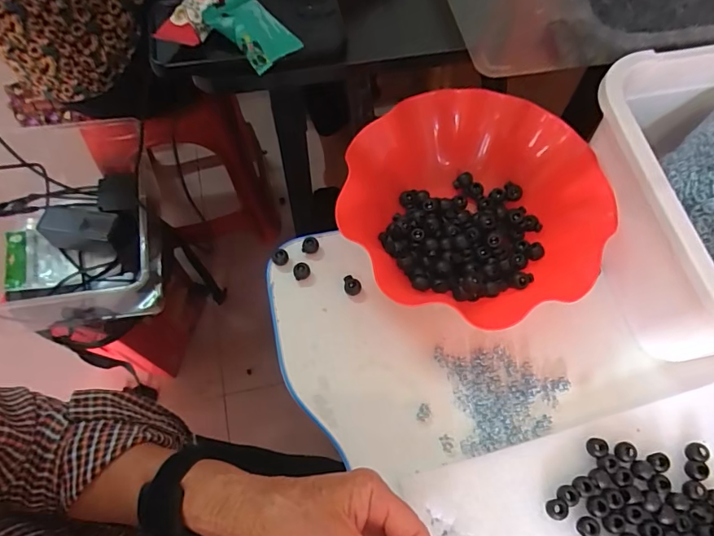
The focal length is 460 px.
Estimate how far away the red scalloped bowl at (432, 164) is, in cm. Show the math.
Endpoints: (335, 208), (617, 208)
True size ~ 25.7 cm
Size in the image = 617 - 335 = 282 px
Depth = focal length * true size / size in the image = 460 * 25.7 / 282 = 41.9 cm
